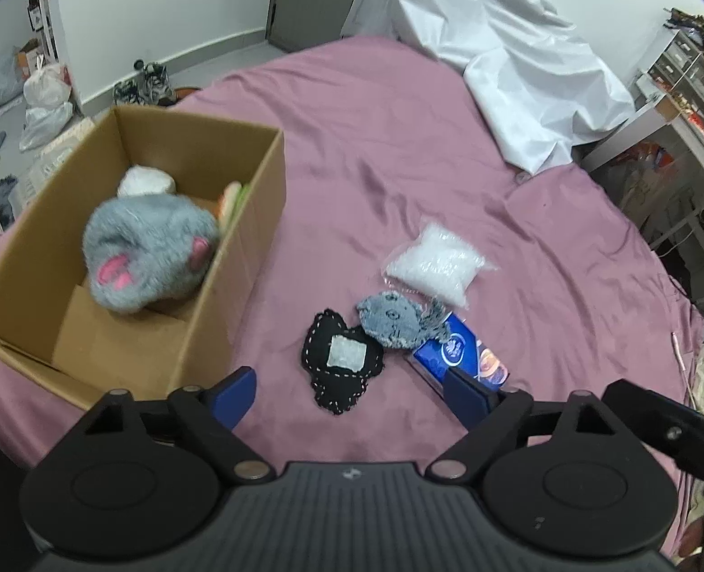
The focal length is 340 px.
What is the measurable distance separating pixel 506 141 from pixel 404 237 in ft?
0.803

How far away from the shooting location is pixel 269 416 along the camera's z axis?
0.208 m

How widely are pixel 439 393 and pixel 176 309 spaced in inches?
7.92

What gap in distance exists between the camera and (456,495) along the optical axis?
5.3cm

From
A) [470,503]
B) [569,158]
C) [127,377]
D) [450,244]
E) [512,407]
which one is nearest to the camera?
[470,503]

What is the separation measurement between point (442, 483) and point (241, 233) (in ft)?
0.503

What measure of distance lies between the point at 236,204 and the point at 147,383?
141mm

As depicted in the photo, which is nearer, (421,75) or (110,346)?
(110,346)

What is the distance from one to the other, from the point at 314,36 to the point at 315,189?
1262 millimetres

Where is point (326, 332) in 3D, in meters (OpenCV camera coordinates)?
(-0.018, 0.032, 0.228)

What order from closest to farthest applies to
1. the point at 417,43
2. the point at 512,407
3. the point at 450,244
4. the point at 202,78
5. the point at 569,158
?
the point at 512,407 < the point at 450,244 < the point at 569,158 < the point at 417,43 < the point at 202,78

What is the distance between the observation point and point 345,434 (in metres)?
0.210

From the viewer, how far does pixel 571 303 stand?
12.00 inches

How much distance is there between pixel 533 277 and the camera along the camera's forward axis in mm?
310

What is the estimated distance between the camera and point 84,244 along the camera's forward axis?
17.4 centimetres

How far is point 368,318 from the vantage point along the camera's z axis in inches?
8.94

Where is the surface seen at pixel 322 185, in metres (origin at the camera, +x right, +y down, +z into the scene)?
(-0.027, -0.093, 0.302)

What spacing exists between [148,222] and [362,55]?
0.447 meters

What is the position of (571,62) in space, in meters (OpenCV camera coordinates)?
(0.438, -0.450, 0.452)

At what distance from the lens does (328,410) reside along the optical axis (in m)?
0.217

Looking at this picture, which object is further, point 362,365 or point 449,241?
point 449,241

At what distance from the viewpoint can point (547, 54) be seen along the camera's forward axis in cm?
47.5

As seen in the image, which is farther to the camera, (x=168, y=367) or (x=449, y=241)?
(x=449, y=241)
